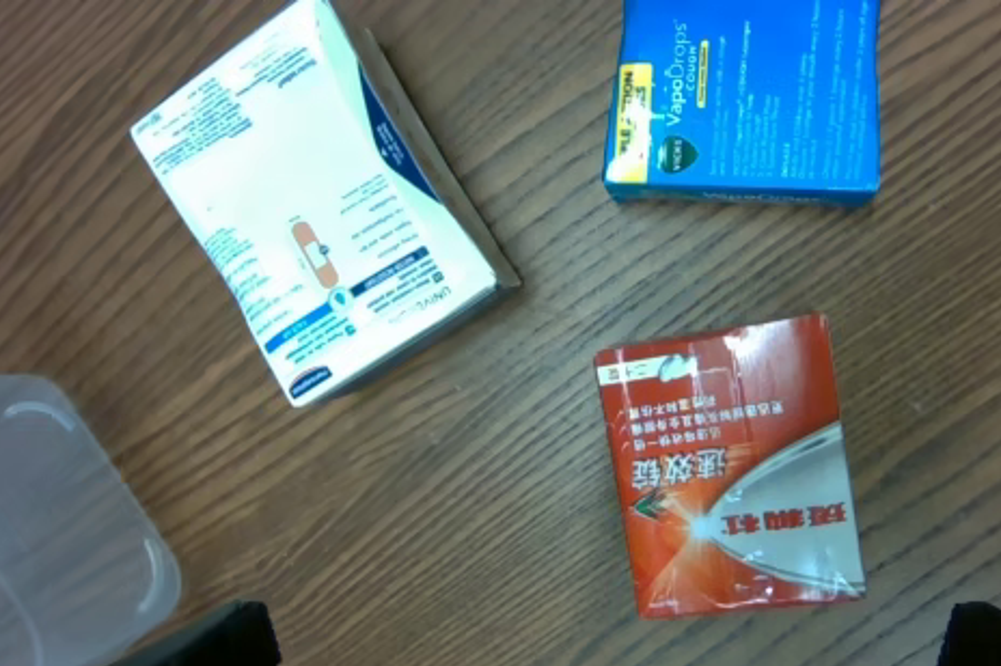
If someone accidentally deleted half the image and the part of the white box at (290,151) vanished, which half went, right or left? Left
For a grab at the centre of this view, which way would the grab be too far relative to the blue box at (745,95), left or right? Left
